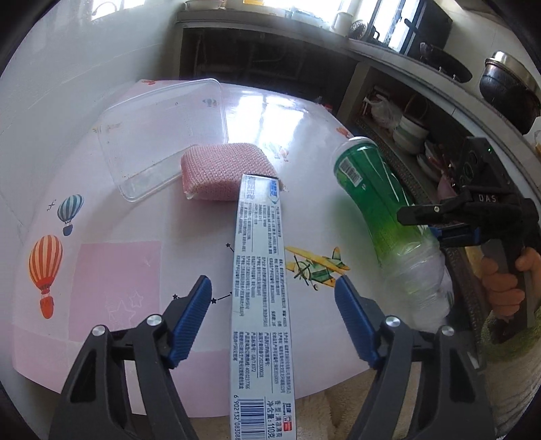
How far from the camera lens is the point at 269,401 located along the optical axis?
0.248 ft

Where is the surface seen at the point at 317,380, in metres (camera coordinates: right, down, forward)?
(0.036, 0.117, 0.123)

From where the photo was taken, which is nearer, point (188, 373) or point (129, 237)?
point (188, 373)

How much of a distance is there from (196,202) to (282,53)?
1.401 m

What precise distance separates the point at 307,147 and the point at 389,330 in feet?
1.013

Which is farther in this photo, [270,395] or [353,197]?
[353,197]

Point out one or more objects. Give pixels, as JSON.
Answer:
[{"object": "dark pot", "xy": [507, 91]}, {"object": "counter", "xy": [389, 51]}]

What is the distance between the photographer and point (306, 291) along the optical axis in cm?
16.9

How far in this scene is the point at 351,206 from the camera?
25.1 centimetres

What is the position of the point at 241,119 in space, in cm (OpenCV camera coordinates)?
(-5.2, -19.3, 33.6)

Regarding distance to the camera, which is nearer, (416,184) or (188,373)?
(188,373)

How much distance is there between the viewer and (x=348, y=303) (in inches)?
3.54

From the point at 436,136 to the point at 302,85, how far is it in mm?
974

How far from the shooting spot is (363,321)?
0.242 feet

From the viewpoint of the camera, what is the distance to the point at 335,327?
6.00 inches

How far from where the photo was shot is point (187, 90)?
7.41 inches

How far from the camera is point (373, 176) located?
0.196 meters

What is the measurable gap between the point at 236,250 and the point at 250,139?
22.3 cm
